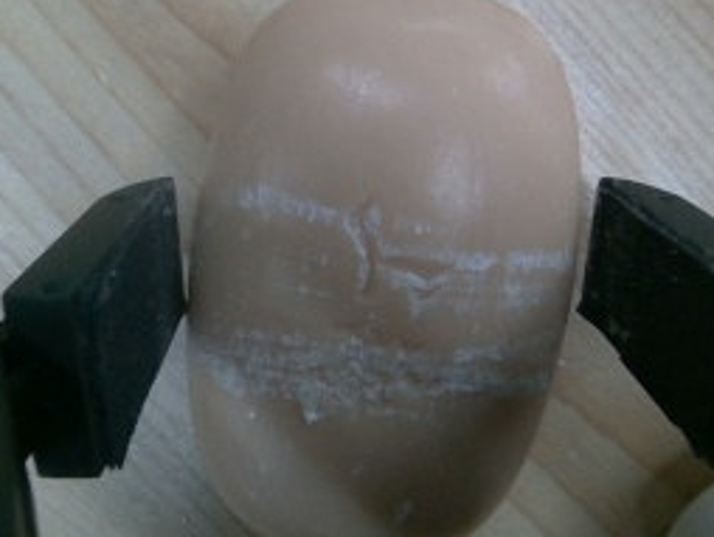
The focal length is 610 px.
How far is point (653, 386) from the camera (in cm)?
7.9
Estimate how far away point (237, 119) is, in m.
0.080
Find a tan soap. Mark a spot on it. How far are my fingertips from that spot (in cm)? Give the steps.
Where the fingertips would meet: at (398, 234), depth ≈ 11.2 cm
Tan soap: at (383, 265), depth ≈ 7.6 cm
Forward = object depth - fingertip depth = 7.6 - 11.2 = -3.6 cm
Right of the fingertips ≈ -0.5 cm
Down from the fingertips ≈ 0.2 cm
Straight-line distance = sqrt(forward^2 + right^2 + down^2) = sqrt((-3.6)^2 + (-0.5)^2 + 0.2^2) = 3.6 cm
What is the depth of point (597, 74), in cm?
10.5
